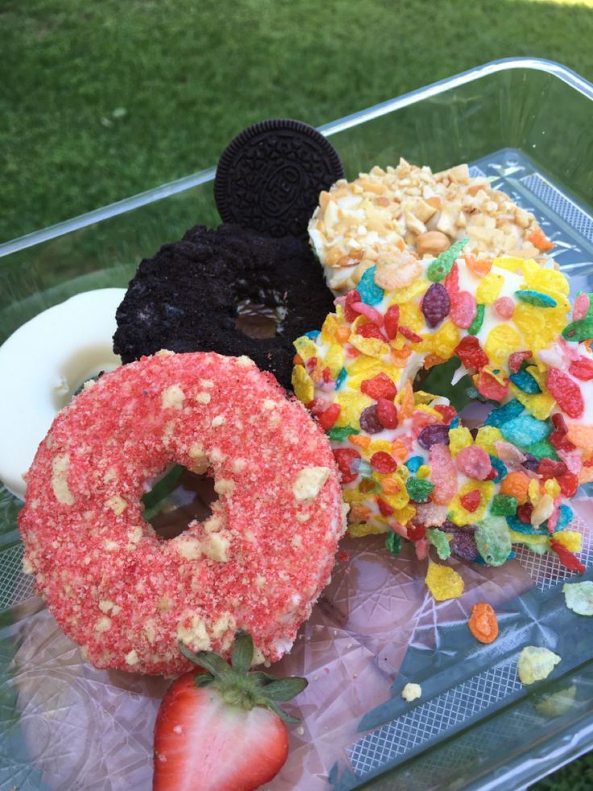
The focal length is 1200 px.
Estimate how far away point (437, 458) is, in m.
0.353
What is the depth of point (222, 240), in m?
0.387
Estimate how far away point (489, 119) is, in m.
0.487
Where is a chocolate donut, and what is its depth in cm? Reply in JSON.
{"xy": [217, 297], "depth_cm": 37.1}
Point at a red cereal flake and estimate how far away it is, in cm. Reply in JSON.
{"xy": [566, 393], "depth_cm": 34.4}
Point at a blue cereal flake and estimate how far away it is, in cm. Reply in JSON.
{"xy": [524, 430], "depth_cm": 34.9}
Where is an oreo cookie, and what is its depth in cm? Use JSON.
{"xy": [275, 176], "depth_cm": 41.4}
